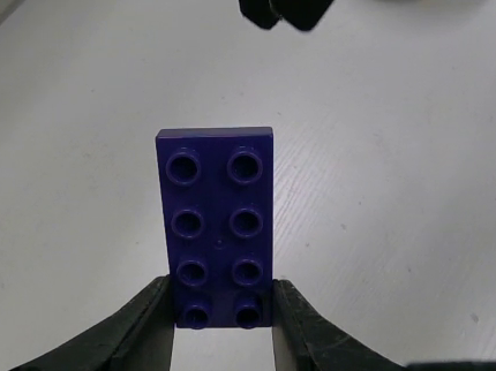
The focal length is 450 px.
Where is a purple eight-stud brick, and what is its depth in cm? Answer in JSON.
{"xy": [217, 221], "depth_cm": 12.7}
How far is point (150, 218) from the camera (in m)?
0.407
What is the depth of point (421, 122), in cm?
41.3
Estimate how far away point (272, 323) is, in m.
0.140
